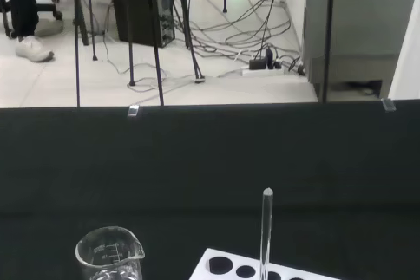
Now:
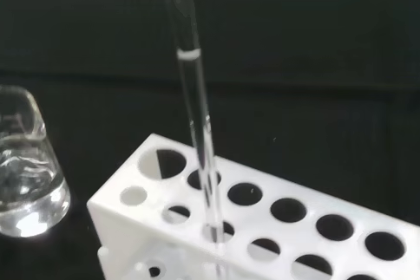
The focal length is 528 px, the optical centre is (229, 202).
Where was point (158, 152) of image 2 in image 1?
[212, 259]
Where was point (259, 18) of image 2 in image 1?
[241, 161]
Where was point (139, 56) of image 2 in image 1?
[164, 195]
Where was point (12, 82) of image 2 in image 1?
[80, 221]
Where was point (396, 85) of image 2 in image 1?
[339, 201]
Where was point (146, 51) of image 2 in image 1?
[168, 191]
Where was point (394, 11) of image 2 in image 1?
[329, 151]
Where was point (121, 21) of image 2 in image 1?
[145, 170]
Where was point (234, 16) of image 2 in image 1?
[223, 161]
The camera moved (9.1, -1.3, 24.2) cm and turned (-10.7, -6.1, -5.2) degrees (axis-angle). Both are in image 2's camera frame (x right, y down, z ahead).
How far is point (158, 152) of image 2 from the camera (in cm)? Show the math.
In image 1: (212, 259)
Lens distortion: small
Without the rotation = (212, 259) rotated by (10.7, 6.1, 5.2) degrees = (268, 161)
Shift in x = 268 - 158 = 110 px
Pixels from centre = 268 - 229 = 39 px
Depth = (focal length * move right - pixels from centre * move ahead) / shift = (528 * 9.1 - 39 * 24.2) / 110 = (4804.8 - 943.8) / 110 = 3861 / 110 = 35.1 cm
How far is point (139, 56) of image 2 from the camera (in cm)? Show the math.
In image 1: (164, 195)
Lens distortion: small
Without the rotation = (164, 195) rotated by (10.7, 6.1, 5.2) degrees = (225, 92)
Shift in x = 225 - 139 = 86 px
Pixels from centre = 225 - 229 = -4 px
Depth = (focal length * move right - pixels from centre * move ahead) / shift = (528 * 9.1 - (-4) * 24.2) / 86 = (4804.8 - (-96.8)) / 86 = 4901.6 / 86 = 57.0 cm
